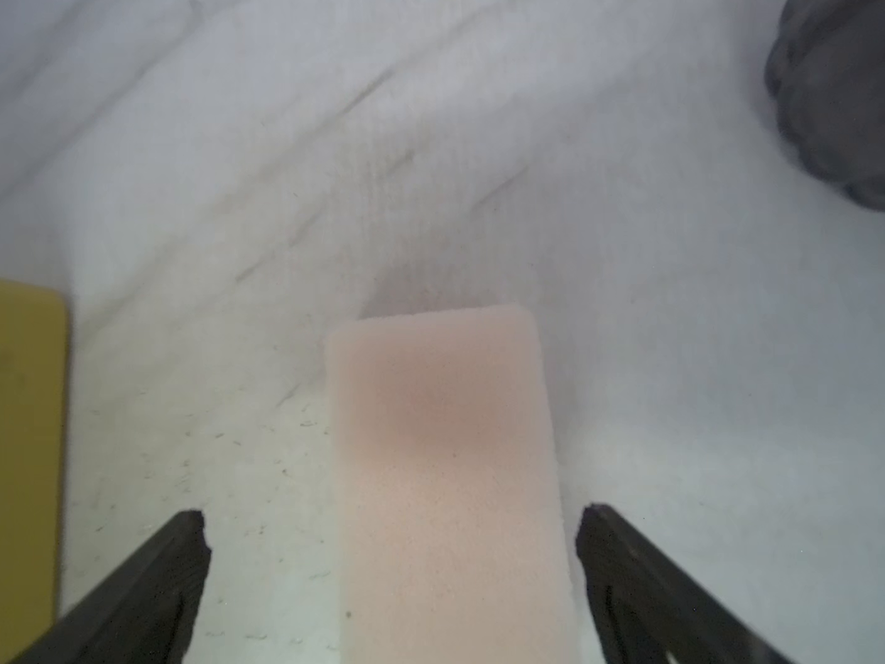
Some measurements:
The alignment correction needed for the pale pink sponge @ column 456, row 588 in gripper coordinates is 1.9 cm right and 4.2 cm down.
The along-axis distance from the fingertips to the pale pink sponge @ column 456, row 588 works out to 1.3 cm.
